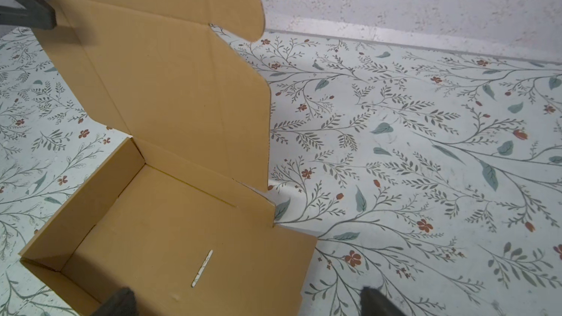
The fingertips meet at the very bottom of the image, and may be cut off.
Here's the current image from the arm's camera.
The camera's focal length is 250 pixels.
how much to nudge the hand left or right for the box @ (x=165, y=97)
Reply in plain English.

0.067 m to the left or so.

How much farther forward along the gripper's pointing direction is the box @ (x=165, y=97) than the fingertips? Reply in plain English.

About 0.133 m along the axis.

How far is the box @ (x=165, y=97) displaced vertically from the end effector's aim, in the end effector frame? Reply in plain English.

Estimate: 0.042 m up.

